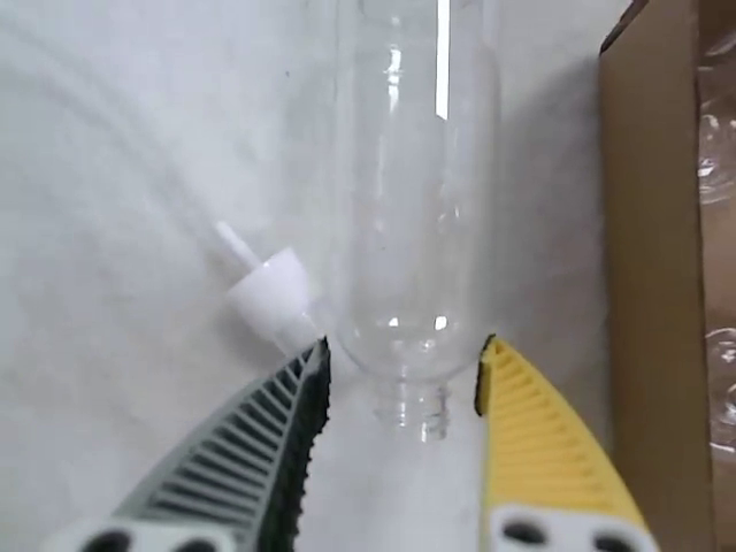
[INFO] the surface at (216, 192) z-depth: 16.8 cm
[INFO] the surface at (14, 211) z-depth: 16.9 cm
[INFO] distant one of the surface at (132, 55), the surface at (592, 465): The surface at (132, 55)
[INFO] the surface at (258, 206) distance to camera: 16.7 cm
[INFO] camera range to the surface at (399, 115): 16.1 cm
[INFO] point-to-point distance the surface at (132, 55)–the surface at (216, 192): 5.4 cm
